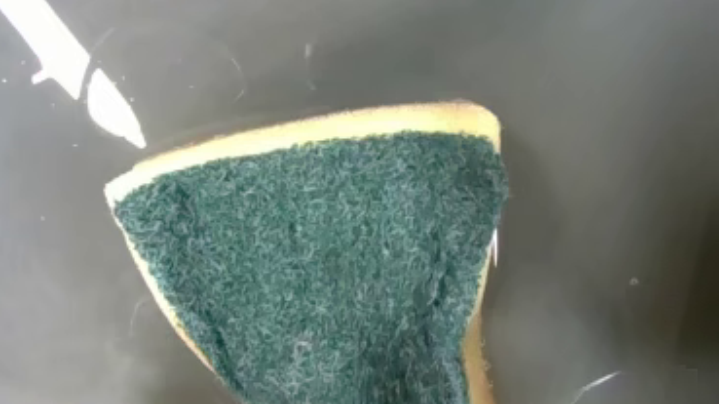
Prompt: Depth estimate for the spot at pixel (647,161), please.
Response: 11.0 cm.

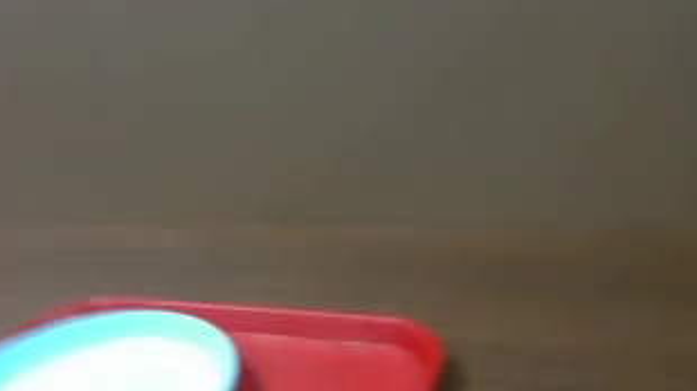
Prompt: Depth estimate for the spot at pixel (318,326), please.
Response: 47.4 cm.

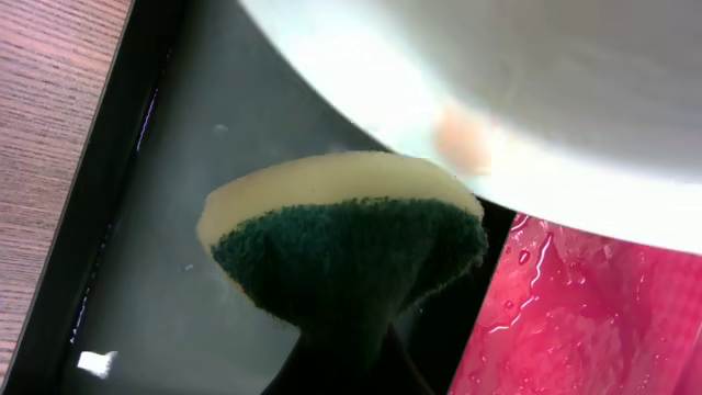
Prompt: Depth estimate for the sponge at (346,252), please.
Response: 6.7 cm.

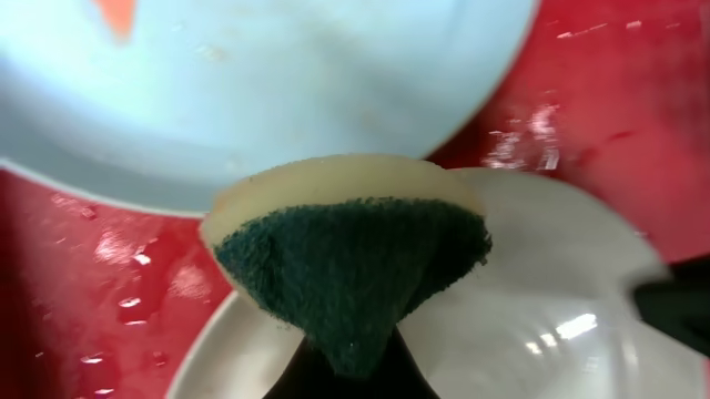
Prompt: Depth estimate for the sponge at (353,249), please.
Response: 6.7 cm.

